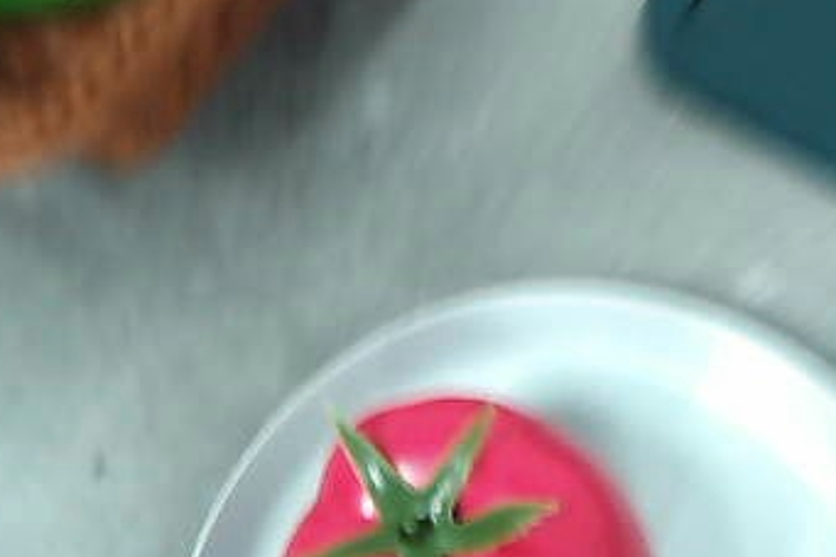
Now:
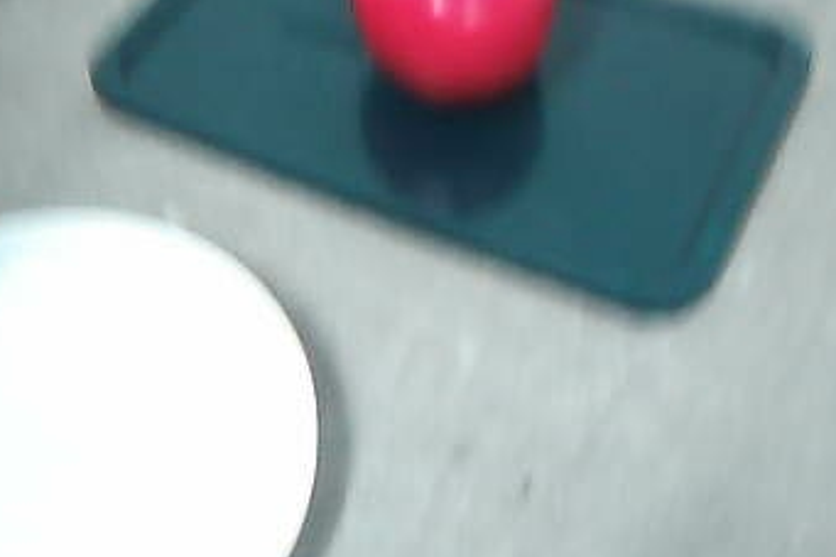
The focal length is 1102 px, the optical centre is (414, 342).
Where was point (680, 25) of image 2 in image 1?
out of view
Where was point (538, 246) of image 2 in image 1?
out of view
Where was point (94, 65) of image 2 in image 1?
[651, 7]
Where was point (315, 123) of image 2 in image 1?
out of view
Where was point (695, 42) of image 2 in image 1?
out of view
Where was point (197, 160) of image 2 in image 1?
[793, 176]
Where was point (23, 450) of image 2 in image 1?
out of view
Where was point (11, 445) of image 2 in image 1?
out of view
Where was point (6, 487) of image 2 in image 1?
out of view
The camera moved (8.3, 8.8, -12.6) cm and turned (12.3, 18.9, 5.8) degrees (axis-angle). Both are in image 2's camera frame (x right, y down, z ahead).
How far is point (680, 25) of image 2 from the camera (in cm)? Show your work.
In image 1: out of view, so can't triangulate
Depth by eye ≈ 46.1 cm
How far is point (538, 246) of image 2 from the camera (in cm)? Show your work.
In image 1: out of view, so can't triangulate
Depth by eye ≈ 40.5 cm
